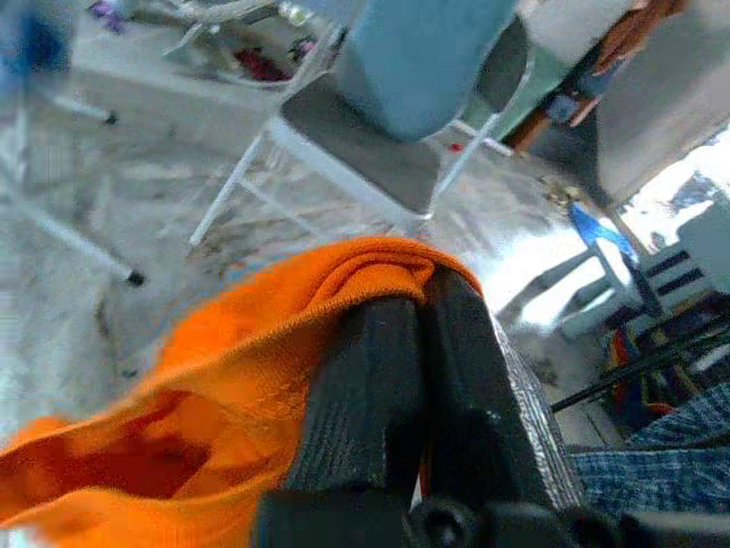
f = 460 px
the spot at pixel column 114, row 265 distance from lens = 947 millimeters.
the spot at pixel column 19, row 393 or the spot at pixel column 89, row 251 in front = The spot at pixel column 19, row 393.
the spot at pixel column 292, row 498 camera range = 59 millimeters.
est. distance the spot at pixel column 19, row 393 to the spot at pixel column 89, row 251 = 304 millimeters.
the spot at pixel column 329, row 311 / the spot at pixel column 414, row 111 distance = 995 millimeters.
